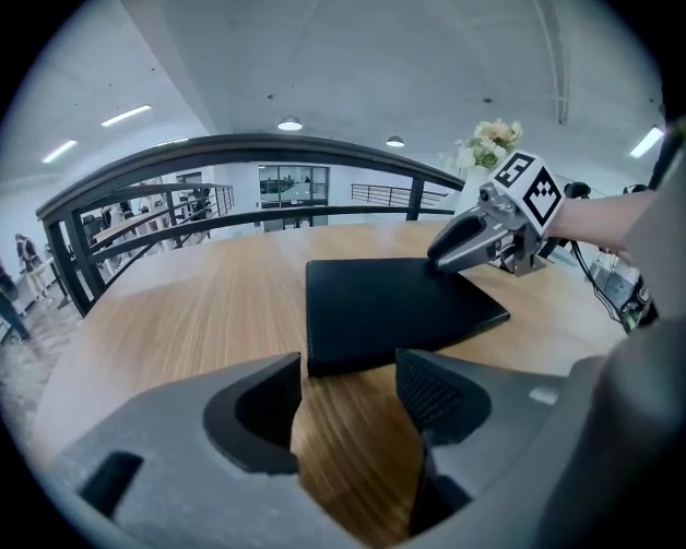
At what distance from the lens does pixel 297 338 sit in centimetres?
13.3

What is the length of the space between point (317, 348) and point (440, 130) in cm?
549.5

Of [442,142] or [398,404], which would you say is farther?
[442,142]

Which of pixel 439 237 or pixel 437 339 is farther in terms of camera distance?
pixel 439 237

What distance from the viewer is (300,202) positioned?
624.1cm

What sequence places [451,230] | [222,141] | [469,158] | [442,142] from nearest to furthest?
[451,230], [222,141], [469,158], [442,142]

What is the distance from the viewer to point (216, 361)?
104 millimetres

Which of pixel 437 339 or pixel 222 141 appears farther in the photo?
pixel 222 141

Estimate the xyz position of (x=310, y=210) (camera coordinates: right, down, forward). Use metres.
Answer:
(-0.115, -0.229, 0.557)

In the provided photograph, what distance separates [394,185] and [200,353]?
650.8 centimetres

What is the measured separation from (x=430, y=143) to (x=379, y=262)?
19.067 ft

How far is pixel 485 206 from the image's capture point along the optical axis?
0.18 m

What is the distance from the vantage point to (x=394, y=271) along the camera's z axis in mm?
162

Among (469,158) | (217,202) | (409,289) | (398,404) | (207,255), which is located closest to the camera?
(398,404)

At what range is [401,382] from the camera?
0.262 ft

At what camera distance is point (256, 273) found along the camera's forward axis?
0.22 metres

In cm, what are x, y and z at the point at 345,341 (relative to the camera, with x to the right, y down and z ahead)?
(0.2, 4.5, 10.7)

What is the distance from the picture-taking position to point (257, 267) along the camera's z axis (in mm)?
235

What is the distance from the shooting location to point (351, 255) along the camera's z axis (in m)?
0.29

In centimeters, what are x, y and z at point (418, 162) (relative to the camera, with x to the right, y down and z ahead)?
(35.6, -53.2, 64.4)

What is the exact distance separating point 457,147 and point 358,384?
0.68 m

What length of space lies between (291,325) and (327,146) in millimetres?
545

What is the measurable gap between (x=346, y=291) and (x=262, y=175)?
6.84m
